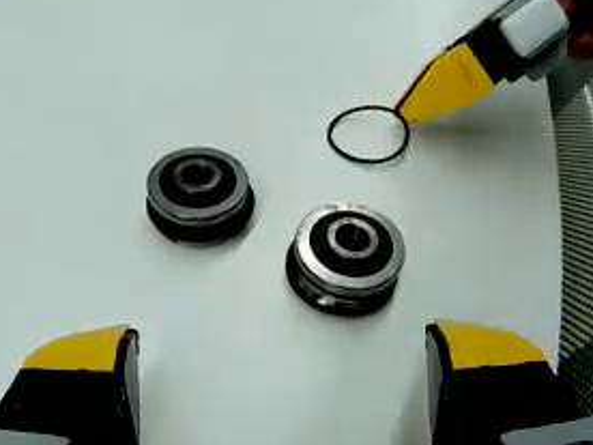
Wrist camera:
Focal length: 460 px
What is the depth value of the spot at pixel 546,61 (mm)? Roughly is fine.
199
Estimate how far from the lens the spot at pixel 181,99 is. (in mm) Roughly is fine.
245
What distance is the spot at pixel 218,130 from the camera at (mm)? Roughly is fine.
231
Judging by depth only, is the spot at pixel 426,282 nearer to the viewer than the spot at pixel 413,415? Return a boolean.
false
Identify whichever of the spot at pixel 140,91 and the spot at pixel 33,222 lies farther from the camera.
spot at pixel 140,91
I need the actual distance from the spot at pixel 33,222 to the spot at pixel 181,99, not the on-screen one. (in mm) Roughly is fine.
112
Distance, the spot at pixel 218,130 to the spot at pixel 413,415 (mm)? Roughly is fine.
165
